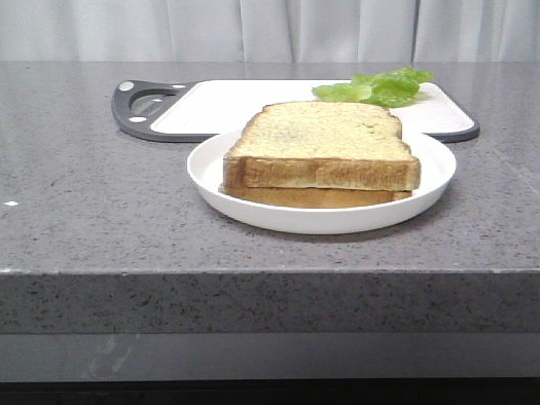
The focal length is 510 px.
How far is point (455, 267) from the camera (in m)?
0.26
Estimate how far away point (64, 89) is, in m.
0.87
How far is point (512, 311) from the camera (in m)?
0.27
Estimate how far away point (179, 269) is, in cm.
26.0
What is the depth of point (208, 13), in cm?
81.5
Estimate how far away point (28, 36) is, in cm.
83.7
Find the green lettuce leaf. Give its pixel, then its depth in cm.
(390, 88), 54.5 cm
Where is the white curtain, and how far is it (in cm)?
(43, 8), 81.9 cm
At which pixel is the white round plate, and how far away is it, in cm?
(209, 159), 37.8 cm
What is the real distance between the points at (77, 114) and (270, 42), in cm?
36.6
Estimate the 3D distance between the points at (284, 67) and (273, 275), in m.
0.65
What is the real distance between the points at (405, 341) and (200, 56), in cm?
67.9
